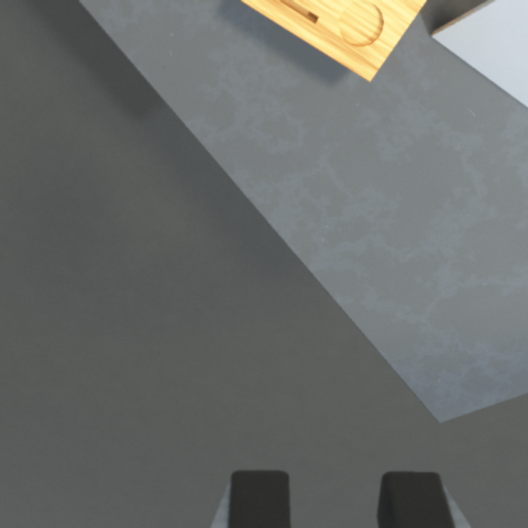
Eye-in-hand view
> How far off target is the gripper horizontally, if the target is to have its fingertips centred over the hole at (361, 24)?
~8 millimetres
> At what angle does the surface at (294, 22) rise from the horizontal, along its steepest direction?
~0°
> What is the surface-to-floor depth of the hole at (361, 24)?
~4 millimetres
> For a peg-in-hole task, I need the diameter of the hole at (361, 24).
~25 millimetres
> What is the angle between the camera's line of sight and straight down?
~37°
